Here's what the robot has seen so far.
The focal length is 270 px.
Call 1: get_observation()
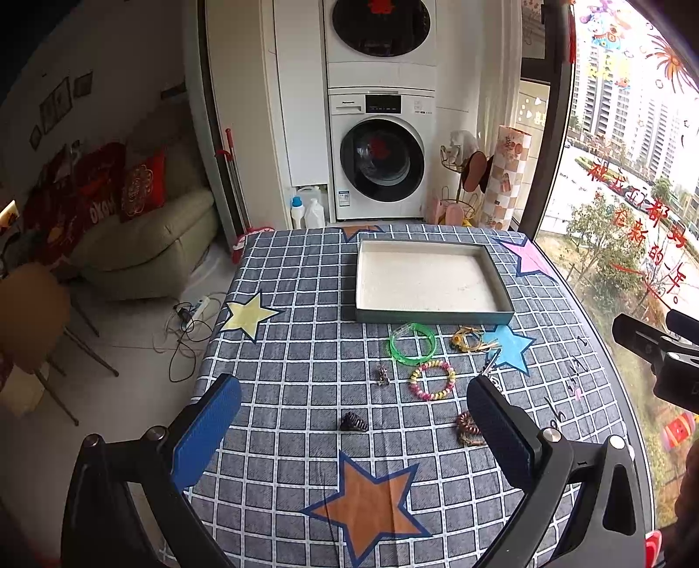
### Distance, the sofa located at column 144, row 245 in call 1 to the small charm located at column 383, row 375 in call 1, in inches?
46.2 inches

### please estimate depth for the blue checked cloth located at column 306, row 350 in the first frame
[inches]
17.0 inches

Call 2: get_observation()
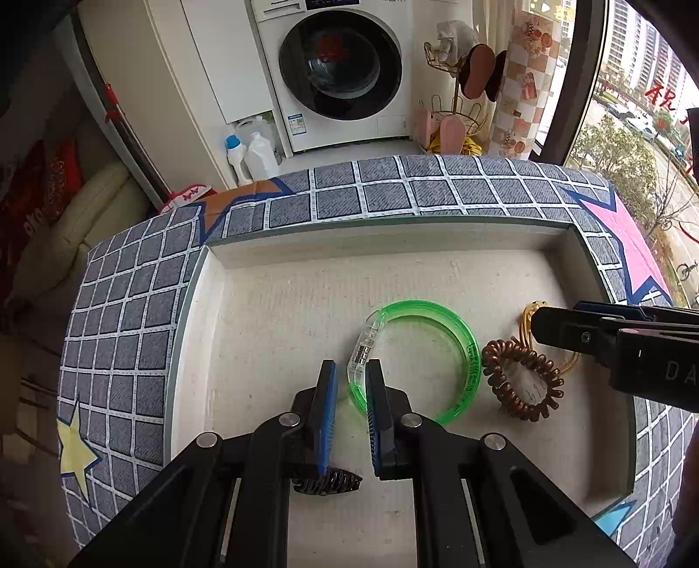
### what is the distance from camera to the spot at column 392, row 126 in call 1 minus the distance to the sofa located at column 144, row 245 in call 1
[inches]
9.4 inches

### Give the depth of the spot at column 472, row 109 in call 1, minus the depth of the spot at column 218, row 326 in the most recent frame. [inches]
43.1 inches

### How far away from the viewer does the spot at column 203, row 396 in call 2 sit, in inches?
6.2 inches

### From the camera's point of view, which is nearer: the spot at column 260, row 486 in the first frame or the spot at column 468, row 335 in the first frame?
the spot at column 260, row 486 in the first frame

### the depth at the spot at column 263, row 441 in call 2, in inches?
2.6 inches

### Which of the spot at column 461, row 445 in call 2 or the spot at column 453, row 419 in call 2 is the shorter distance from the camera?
the spot at column 461, row 445 in call 2

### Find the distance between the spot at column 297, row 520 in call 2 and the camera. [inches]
4.6 inches

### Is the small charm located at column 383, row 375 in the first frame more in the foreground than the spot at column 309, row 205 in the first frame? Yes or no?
yes

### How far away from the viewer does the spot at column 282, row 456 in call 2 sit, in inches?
2.5 inches

